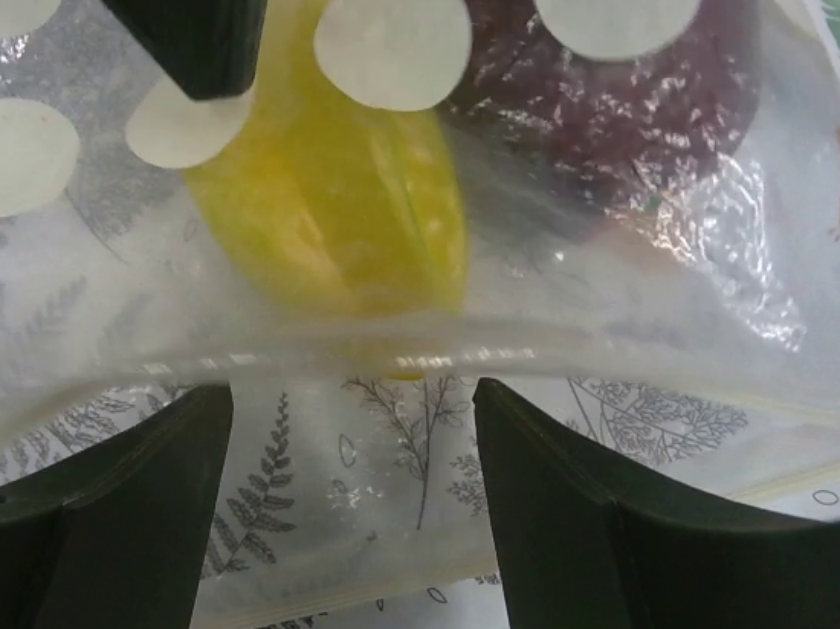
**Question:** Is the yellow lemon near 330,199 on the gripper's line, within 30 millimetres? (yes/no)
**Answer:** No.

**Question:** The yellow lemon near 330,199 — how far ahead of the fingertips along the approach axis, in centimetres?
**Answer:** ~2.0 centimetres.

